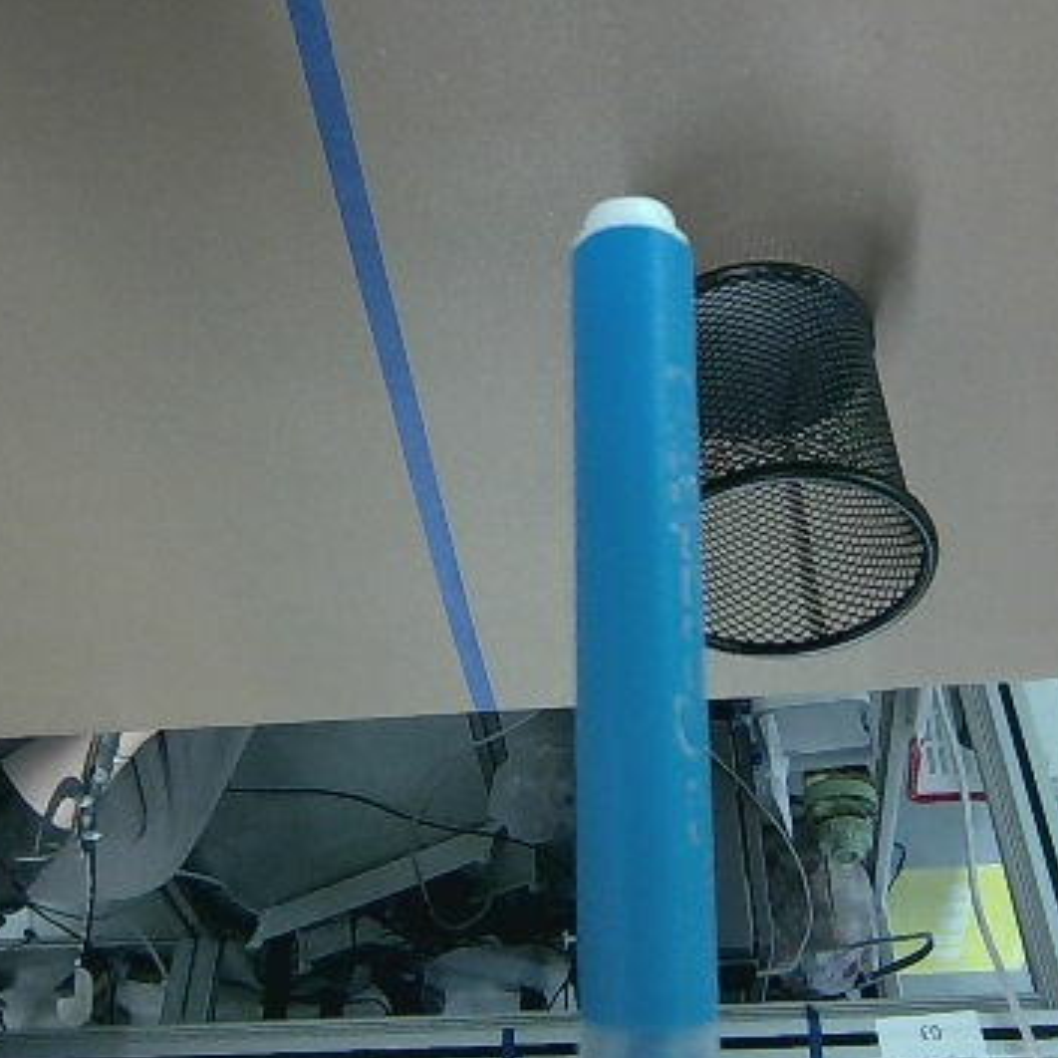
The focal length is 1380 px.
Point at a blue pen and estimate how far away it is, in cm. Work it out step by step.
Position in the image: (644, 823)
Edge pixels: (577, 661), (699, 658)
Size in the image = √((699 - 577)² + (661 - 658)²) = 122 px
Physical size ≈ 1.3 cm
Distance = focal length × physical size / size in the image = 1380 × 1.3 / 122 = 14.7 cm
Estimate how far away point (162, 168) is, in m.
0.43
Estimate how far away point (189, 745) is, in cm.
119.1
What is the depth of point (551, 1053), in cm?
112.2
